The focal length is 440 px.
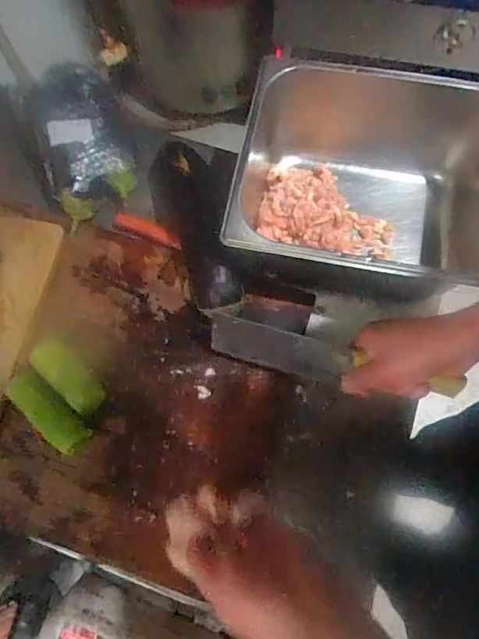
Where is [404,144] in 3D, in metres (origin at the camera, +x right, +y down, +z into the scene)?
(0.238, -0.251, 0.641)

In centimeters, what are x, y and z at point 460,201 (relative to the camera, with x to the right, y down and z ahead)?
(32.2, -17.2, 64.8)

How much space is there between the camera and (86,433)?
0.515m

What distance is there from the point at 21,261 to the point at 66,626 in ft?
1.397

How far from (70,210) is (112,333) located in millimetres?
183

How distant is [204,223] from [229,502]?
14.84 inches

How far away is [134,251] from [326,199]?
0.271 meters

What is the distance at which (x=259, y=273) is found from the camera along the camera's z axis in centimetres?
59.7

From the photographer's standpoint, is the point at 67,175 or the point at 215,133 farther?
the point at 215,133

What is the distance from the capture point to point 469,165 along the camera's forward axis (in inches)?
24.65

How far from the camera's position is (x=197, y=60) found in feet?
3.839

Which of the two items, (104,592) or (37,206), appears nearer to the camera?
(104,592)

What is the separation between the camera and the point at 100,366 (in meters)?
0.546

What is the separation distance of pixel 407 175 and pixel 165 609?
659 mm

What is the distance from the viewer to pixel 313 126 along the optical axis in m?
0.630

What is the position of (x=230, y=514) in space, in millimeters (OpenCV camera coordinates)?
(-8, 172, 392)

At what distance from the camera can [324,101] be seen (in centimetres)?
59.0

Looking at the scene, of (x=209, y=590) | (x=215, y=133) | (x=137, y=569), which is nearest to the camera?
(x=209, y=590)

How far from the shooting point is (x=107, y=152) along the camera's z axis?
60.3cm

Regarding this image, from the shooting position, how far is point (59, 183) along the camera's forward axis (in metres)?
0.590

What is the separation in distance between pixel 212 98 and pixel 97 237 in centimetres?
94.2

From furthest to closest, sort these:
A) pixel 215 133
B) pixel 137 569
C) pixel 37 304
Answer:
1. pixel 215 133
2. pixel 37 304
3. pixel 137 569

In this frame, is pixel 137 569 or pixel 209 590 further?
pixel 137 569
